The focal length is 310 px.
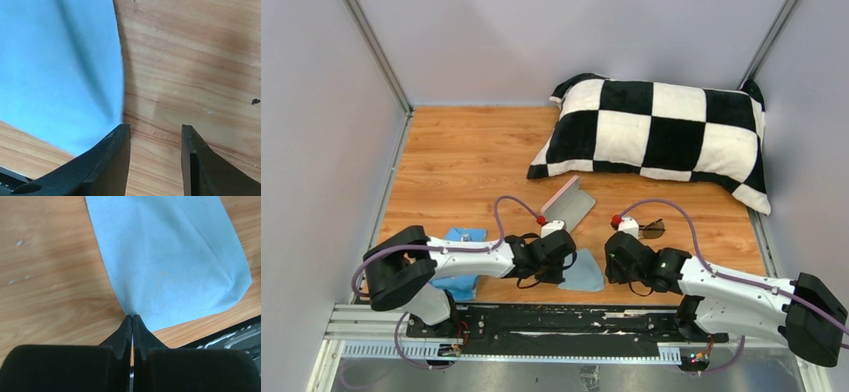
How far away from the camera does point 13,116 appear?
20.3 centimetres

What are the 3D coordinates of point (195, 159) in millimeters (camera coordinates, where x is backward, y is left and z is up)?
(-99, -21, -20)

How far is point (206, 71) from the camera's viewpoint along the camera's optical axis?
15.7 cm

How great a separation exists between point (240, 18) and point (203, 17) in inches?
0.70

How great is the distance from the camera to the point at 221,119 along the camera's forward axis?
162 millimetres

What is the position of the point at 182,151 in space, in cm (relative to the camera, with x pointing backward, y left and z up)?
(-16.1, -2.8, -2.8)

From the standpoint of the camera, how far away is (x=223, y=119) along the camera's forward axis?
0.531ft

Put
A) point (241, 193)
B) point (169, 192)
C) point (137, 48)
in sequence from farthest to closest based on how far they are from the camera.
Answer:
1. point (169, 192)
2. point (137, 48)
3. point (241, 193)

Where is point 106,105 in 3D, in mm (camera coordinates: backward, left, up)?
(-180, 13, -4)

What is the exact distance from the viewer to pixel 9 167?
0.714 feet

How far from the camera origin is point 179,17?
0.154 metres

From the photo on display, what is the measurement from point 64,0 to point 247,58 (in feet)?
0.331

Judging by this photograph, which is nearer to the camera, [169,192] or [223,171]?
[223,171]

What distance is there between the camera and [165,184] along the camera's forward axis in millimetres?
185

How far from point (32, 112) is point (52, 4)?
67mm

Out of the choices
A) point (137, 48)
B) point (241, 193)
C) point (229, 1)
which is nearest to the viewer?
point (241, 193)

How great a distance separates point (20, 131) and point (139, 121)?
7.9cm

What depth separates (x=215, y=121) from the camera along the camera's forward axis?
164 millimetres

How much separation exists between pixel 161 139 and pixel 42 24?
9.2 centimetres

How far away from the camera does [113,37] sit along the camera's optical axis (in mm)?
166

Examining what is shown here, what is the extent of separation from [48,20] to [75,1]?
20mm

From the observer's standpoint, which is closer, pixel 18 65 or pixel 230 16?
pixel 230 16

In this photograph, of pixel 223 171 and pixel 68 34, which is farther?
pixel 68 34
